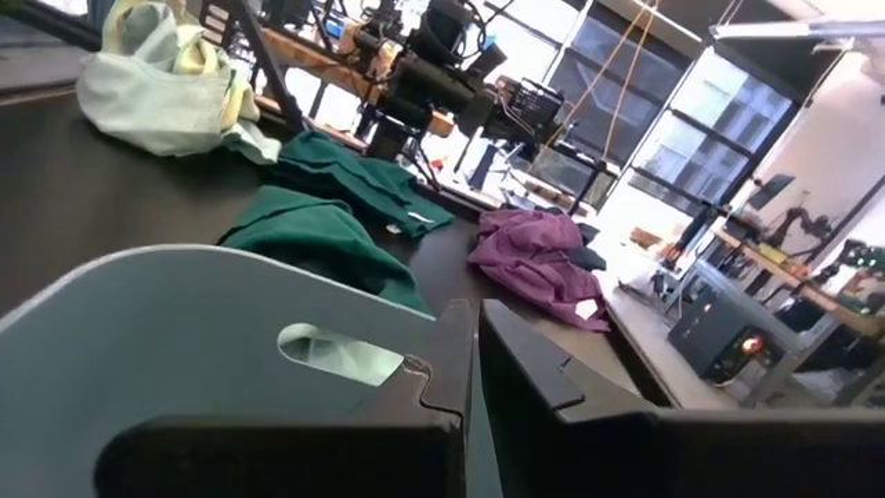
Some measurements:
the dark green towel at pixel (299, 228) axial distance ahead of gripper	6.9 inches
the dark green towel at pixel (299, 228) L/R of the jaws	Left
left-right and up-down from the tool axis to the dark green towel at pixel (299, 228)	Left by 4.0 inches, down by 1.3 inches
